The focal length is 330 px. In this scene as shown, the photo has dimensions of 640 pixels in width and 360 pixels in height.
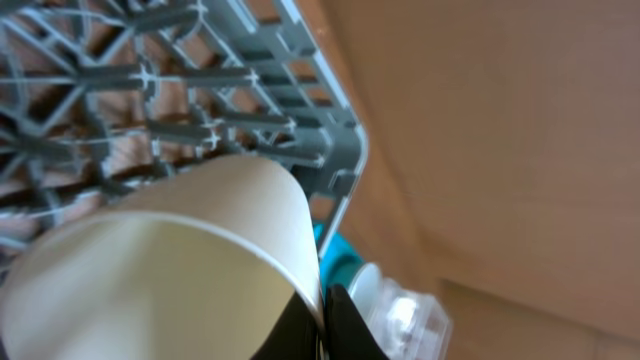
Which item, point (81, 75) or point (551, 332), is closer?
point (81, 75)

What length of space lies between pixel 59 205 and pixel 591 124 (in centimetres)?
52.8

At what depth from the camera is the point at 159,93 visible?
262 mm

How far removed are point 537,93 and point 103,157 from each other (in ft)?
1.460

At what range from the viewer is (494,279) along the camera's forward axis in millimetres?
979

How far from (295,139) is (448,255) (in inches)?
30.14

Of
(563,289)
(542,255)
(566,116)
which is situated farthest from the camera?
(563,289)

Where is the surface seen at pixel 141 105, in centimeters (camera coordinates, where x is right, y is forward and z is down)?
(-13.8, 24.8, -5.8)

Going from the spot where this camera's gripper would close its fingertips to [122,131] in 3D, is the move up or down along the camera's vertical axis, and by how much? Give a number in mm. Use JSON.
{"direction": "up", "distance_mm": 69}

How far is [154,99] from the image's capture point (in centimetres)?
23.6

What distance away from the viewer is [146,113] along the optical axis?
24.7 cm

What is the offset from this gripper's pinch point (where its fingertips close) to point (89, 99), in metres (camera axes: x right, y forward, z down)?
(-0.151, 0.117, -0.087)

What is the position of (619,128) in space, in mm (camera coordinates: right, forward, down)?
(347, 374, -61)

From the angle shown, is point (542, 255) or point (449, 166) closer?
point (449, 166)

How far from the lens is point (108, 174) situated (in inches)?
9.09

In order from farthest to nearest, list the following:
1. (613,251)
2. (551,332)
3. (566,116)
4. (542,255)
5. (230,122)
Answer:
(551,332), (542,255), (613,251), (566,116), (230,122)

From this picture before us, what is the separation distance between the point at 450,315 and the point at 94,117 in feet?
4.192

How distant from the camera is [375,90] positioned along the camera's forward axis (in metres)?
0.508

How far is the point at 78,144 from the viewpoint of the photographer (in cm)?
21.4

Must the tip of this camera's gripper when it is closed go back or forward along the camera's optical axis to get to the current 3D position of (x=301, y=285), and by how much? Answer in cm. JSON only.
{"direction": "back", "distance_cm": 1.8}

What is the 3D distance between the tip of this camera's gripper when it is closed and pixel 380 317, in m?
0.722

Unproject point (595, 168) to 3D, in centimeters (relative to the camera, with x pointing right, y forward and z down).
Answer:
(37.5, 43.9, -1.7)

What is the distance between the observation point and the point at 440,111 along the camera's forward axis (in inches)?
18.88

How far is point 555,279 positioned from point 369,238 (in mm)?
520

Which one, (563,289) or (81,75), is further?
(563,289)

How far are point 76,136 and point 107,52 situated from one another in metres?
0.060

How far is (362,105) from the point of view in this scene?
0.537m
